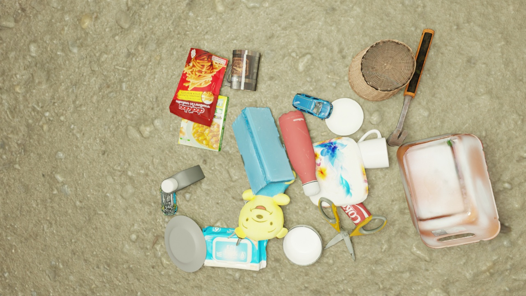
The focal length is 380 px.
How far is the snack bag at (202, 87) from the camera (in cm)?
111.0
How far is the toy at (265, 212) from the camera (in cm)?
108.0
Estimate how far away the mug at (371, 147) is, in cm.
103.6
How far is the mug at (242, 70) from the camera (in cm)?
109.0
